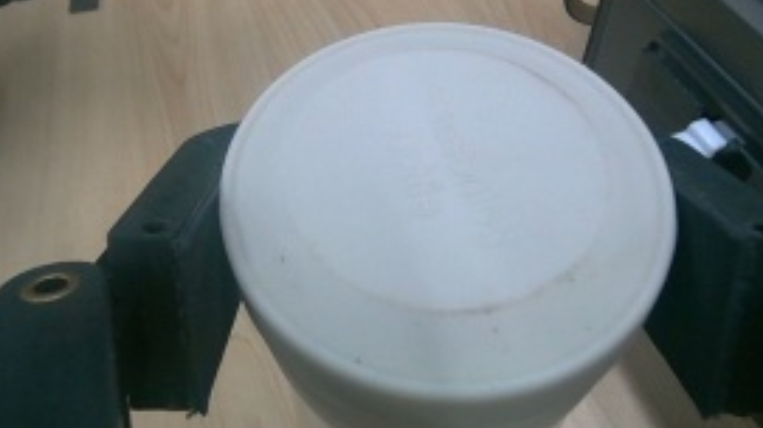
| grip width for the white lid located at 449,209 | 58 mm |
